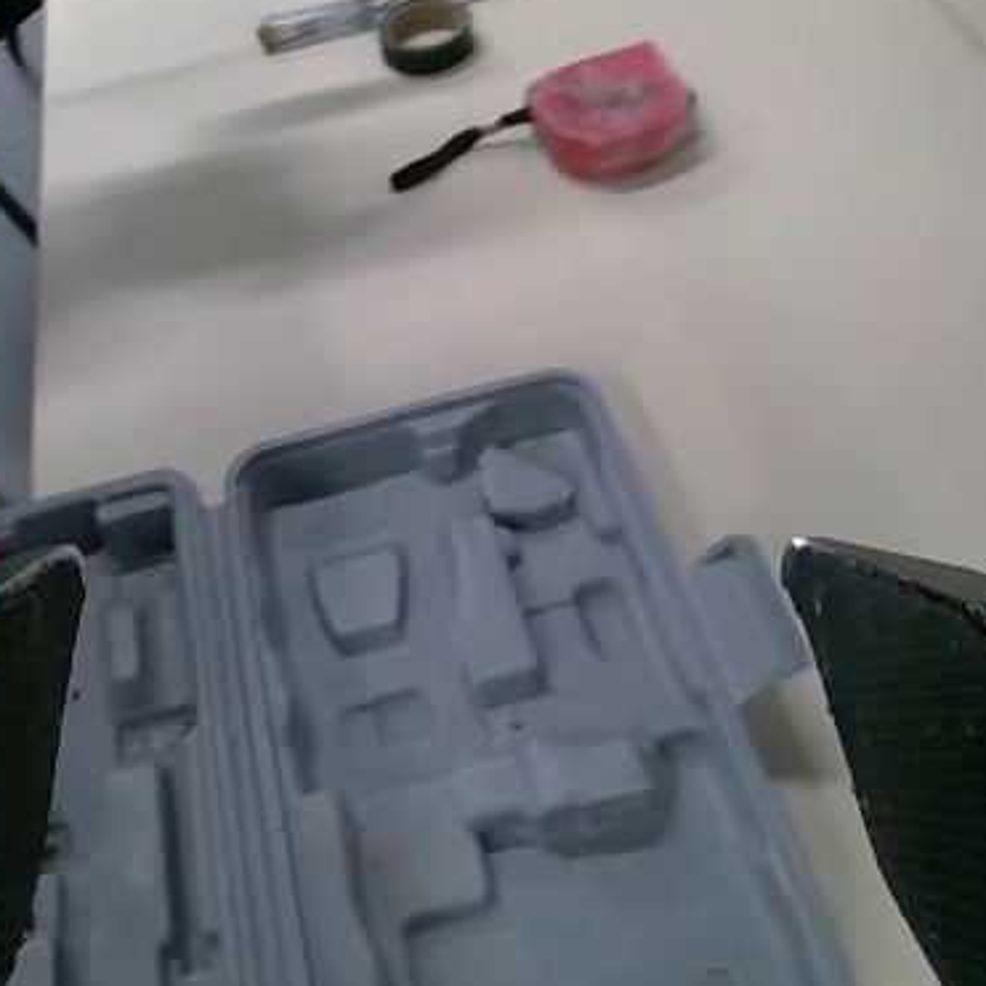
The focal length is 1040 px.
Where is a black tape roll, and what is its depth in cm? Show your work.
Position in the image: (426, 33)
Opposite edges: (381, 37), (474, 37)
Span in pixels = 474 − 381 = 93 px
Physical span ≈ 4.3 cm
Depth = focal length × physical span ÷ span in pixels = 1040 × 4.3 ÷ 93 = 48.1 cm
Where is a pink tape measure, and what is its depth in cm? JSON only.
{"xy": [615, 112], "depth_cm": 39.9}
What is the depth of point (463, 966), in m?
0.25
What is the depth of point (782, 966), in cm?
23.4
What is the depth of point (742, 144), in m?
0.40
